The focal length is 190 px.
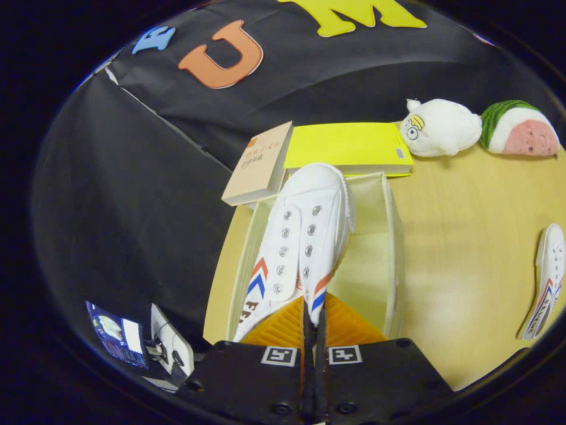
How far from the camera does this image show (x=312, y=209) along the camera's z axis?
14.4cm

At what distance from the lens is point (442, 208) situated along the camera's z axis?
0.845 feet

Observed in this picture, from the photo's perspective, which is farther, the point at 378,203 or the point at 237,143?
the point at 237,143

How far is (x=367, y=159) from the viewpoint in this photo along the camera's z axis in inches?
13.13

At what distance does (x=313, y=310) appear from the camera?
10.6 cm

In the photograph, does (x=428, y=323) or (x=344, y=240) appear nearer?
(x=344, y=240)

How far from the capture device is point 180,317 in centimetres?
71.5

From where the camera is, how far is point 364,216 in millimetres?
273

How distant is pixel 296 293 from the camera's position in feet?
0.407

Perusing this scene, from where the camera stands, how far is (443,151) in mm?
249

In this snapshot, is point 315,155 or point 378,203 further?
point 315,155

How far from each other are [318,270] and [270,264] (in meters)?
0.042

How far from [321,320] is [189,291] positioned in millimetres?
923

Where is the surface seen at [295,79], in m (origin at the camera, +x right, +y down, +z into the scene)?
(0.012, -0.463, 0.437)

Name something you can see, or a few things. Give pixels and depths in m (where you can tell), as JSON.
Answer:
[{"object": "white plush toy", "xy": [441, 128], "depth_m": 0.225}, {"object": "tan book", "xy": [259, 165], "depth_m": 0.440}, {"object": "open storage box", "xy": [394, 260], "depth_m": 0.144}, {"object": "watermelon plush", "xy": [520, 130]}, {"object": "wooden table", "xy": [474, 248], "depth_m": 0.184}, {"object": "yellow book", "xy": [347, 146], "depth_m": 0.366}]

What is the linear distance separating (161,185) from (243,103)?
1.666ft

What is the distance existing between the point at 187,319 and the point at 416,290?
102.1 cm

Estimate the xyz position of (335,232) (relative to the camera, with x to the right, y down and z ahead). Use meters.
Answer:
(0.035, 0.016, 0.125)
